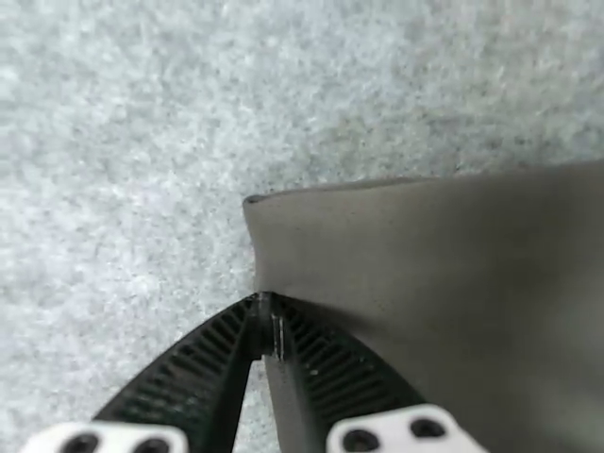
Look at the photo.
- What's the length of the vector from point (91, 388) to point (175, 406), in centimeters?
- Straight line: 6.6cm.
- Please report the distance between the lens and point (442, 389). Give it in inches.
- It's 4.8in away.
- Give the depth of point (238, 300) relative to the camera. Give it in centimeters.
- That's 12.1cm.
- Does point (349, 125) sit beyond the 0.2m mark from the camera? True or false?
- false
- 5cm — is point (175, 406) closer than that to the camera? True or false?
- false
